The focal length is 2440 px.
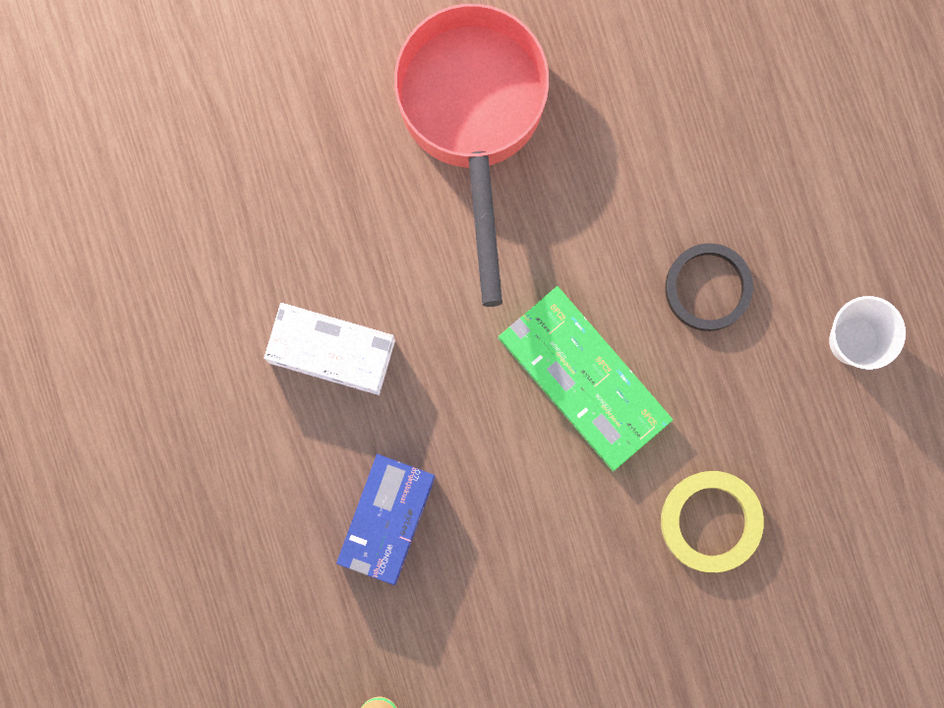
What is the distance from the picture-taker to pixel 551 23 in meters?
2.777

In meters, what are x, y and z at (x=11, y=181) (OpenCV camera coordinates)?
(-0.522, -0.195, 2.762)

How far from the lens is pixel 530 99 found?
2.766m

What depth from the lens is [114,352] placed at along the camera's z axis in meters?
2.747

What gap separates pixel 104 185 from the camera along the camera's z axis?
2762mm

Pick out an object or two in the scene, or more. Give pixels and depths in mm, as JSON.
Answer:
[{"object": "box", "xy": [585, 379], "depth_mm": 2712}, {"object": "pot", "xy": [473, 103], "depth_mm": 2765}]

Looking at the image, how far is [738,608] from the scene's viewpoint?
107.24 inches

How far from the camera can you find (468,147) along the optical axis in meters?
2.761

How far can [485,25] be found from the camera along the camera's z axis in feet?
9.055

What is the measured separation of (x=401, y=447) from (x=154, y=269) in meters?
0.344

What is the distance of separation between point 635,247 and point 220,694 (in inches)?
26.92

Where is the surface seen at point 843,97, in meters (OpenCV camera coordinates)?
(0.422, -0.291, 2.770)

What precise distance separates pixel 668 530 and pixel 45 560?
69.6cm

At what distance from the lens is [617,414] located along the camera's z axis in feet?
8.887

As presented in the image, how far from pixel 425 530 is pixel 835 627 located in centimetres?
47.0
